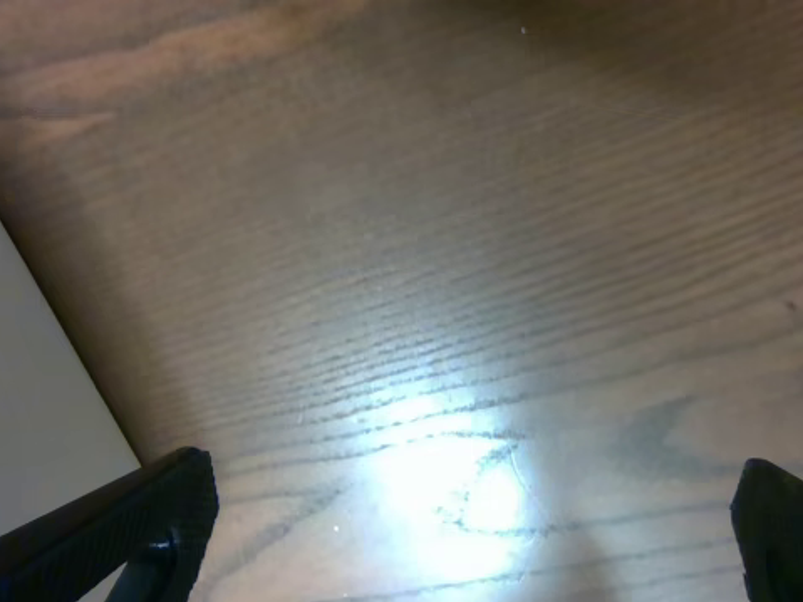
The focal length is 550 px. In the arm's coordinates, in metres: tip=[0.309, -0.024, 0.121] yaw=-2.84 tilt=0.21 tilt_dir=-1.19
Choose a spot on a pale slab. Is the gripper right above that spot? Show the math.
Pale slab: pixel (2, 386)
Spot straight below the gripper: (473, 312)
Error right in the image ≈ -0.172 m
Error up in the image ≈ -0.021 m
Image right, in the arm's axes = (cos(yaw), sin(yaw)) = (cos(-2.84), sin(-2.84)) = (-0.955, -0.297)
Image up, in the arm's axes = (-sin(yaw), cos(yaw)) = (0.297, -0.955)
Move = error right * image right + error up * image up = -0.172 * (-0.955, -0.297) + (-0.021) * (0.297, -0.955) = (0.158, 0.071) m
New position = tip + move = (0.309, -0.024) + (0.158, 0.071) = (0.467, 0.047) m
Distance to move = sqrt(0.158^2 + 0.071^2) = 0.173 m
Lined up (within 0.02 m)? 0.173 >= 0.02, so no
